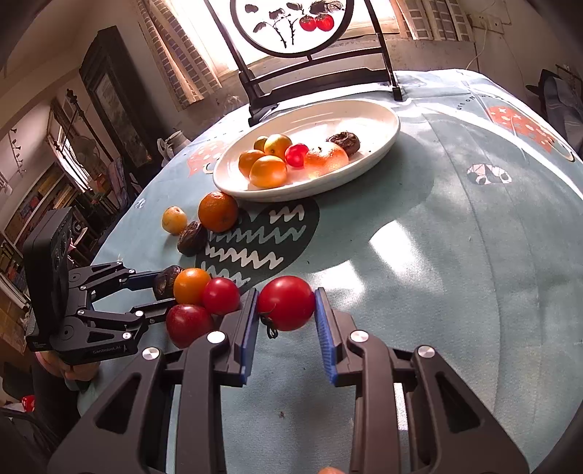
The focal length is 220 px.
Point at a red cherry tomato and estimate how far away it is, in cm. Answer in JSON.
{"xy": [287, 303], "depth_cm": 10.8}
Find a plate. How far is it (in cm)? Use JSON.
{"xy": [354, 168], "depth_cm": 18.1}
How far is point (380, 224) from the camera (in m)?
0.170
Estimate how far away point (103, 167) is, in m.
1.727
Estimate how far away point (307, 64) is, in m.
0.402
